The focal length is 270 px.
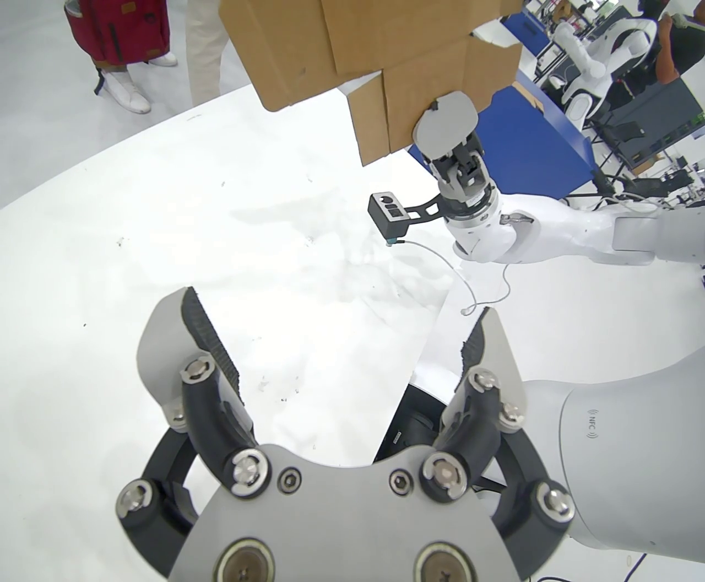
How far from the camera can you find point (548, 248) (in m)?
0.383

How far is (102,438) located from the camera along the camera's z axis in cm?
26.8

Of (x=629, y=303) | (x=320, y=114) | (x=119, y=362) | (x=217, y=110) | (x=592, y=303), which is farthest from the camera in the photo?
(x=629, y=303)

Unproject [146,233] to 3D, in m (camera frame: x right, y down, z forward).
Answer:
(-0.274, -0.089, 0.355)

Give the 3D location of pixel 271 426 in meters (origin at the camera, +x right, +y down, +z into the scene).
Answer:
(-0.094, 0.168, 0.341)

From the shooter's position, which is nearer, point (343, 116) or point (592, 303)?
point (343, 116)

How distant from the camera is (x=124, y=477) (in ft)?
0.868

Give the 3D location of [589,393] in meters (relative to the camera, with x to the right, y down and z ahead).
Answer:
(0.340, 0.132, 0.342)

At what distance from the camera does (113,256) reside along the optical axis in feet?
1.082

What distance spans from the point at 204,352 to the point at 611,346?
321.2 centimetres

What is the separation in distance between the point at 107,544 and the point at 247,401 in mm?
197

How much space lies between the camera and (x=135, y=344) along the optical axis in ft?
1.017

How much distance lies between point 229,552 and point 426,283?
53.3 cm

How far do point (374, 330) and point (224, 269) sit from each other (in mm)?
256

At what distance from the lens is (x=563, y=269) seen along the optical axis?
2243 mm

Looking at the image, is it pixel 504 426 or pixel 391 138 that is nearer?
pixel 504 426

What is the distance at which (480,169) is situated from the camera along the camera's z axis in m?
0.280

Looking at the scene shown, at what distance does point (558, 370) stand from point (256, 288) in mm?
2165

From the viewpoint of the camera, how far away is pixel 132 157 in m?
0.379

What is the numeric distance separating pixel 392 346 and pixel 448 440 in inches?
15.46

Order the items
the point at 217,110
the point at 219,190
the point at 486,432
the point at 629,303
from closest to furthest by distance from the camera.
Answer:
the point at 486,432, the point at 219,190, the point at 217,110, the point at 629,303

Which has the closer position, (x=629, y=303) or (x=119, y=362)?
(x=119, y=362)

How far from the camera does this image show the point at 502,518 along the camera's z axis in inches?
2.48
